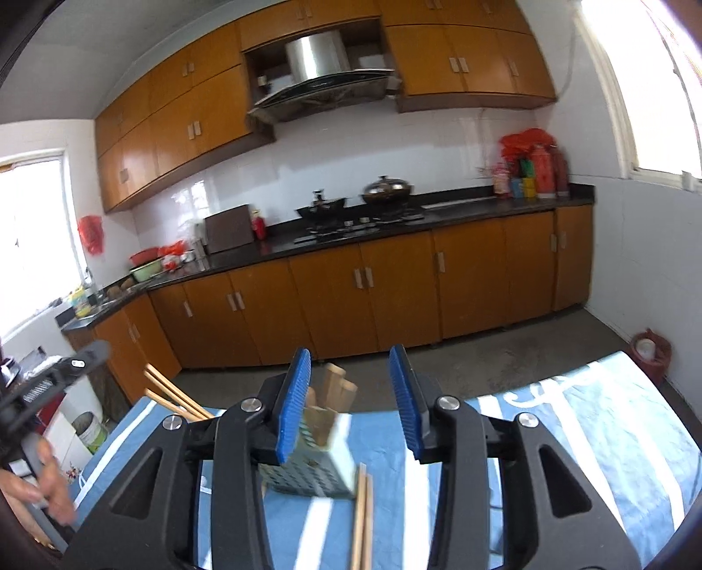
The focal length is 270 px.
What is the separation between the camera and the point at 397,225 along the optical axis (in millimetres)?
1346

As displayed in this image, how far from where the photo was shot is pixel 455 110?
1.526 meters

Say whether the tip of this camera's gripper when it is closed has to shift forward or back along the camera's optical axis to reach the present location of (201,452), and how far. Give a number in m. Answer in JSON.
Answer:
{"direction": "back", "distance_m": 0.068}

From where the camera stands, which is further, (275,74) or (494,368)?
(275,74)

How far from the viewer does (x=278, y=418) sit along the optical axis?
0.239 feet

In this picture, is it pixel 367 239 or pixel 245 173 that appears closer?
pixel 367 239

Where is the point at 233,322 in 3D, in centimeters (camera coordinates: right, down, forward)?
(-72.8, 23.5, 156.5)

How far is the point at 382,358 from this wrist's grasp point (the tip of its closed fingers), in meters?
1.534

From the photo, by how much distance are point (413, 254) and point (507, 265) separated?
1.837 feet

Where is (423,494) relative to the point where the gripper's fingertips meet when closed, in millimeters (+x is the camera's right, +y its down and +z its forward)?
(97, 247, 146)

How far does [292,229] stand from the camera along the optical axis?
6.212ft

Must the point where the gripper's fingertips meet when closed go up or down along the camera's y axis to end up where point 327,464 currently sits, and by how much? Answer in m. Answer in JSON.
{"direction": "down", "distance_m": 0.169}

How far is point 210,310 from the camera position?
60.84 inches

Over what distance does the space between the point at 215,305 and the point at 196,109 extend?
1309 mm

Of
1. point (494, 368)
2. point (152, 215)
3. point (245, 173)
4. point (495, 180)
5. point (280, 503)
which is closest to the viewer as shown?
point (280, 503)

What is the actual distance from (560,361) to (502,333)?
454 millimetres

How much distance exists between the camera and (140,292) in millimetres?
1478

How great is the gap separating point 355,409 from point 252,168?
1733 mm

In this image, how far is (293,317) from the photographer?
1.523 metres

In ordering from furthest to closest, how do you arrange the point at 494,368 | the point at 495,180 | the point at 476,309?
the point at 495,180, the point at 476,309, the point at 494,368

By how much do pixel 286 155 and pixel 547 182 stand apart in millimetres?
1781

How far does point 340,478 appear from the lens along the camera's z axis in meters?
0.278

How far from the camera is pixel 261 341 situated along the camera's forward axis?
160.2 centimetres

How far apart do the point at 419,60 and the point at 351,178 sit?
3.076 ft

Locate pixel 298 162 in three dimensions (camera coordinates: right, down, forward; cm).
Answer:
(-37.0, -86.1, 174.3)

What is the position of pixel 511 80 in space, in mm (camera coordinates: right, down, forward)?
(1003, -1282, 1096)

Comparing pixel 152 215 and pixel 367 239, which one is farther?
pixel 152 215
